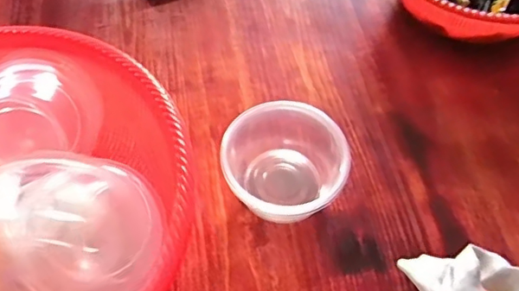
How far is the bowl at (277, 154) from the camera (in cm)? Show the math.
Opposite edges: (220, 162), (351, 162)
True size: about 12.7 cm
Size in pixels = 351 - 220 = 131 px
Focal length: about 540 px
Depth = focal length * true size / size in pixels = 540 * 12.7 / 131 = 52.4 cm
